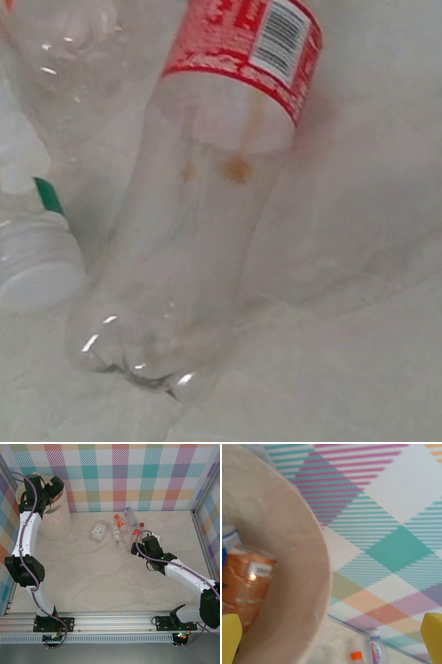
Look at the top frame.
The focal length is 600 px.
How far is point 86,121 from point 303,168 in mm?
122

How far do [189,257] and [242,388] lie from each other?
0.192 ft

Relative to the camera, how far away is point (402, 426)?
21.6 centimetres

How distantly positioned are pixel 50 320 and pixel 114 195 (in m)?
0.067

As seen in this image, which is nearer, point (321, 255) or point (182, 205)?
point (182, 205)

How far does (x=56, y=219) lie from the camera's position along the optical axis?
0.859 feet

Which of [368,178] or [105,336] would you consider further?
[368,178]

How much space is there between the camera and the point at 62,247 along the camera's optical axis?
25.2 cm

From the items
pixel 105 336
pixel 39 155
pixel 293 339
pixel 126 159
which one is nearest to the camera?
pixel 105 336

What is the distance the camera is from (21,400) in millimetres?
264

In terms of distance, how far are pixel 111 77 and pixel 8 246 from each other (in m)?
0.107

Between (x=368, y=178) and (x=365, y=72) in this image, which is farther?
(x=365, y=72)

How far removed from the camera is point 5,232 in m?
0.250

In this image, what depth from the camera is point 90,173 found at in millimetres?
305

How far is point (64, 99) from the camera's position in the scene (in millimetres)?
329

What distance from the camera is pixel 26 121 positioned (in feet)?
0.907

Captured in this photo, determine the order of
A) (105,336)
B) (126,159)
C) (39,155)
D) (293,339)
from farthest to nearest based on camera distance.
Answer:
(126,159), (39,155), (293,339), (105,336)

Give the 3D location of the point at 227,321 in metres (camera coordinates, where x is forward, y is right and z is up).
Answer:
(0.246, 0.003, -0.042)

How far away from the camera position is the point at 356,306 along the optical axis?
0.239 metres

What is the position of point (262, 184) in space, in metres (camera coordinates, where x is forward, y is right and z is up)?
(0.240, 0.017, 0.015)

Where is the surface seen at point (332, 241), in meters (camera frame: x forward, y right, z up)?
(0.253, 0.047, -0.009)

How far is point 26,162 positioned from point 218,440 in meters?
0.147

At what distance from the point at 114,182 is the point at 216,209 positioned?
0.088m
